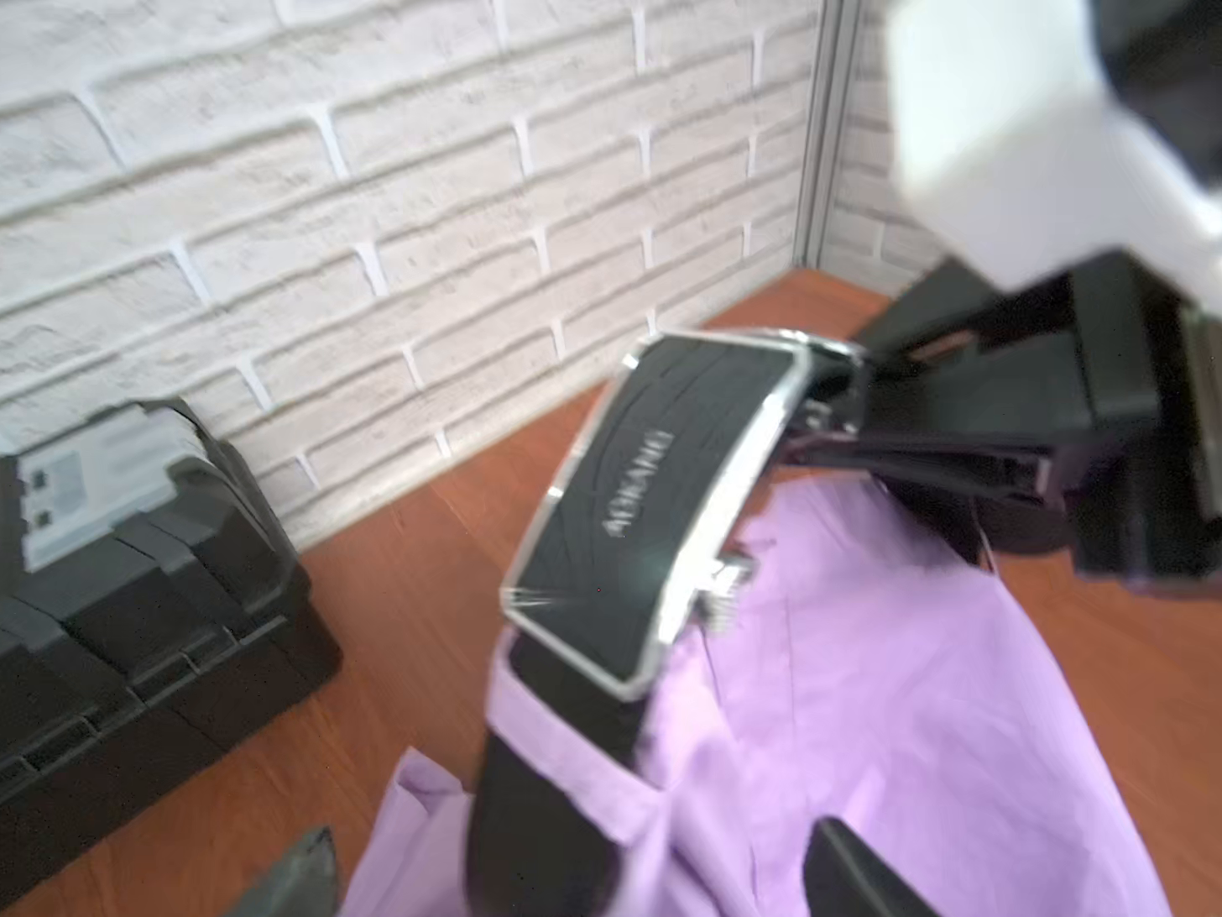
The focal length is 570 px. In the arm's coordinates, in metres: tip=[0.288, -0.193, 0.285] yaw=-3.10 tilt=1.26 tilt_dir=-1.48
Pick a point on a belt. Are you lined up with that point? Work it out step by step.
Belt: at (640, 507)
Spot straight below the gripper: below the image
Gap right in the image ≈ 0.016 m
Gap up in the image ≈ 0.055 m
Image right, in the arm's axes = (cos(yaw), sin(yaw)) = (cos(-3.10), sin(-3.10)) = (-0.999, -0.042)
Image up, in the arm's axes = (-sin(yaw), cos(yaw)) = (0.042, -0.999)
Move = gap right × image right + gap up × image up = 0.016 × (-0.999, -0.042) + 0.055 × (0.042, -0.999) = (-0.014, -0.056) m
Target = tip + move = (0.288, -0.193) + (-0.014, -0.056) = (0.274, -0.249) m
Length of the move = √((-0.014)² + (-0.056)²) = 0.058 m
Lined up (within 0.02 m)? 0.058 ≥ 0.02, so no
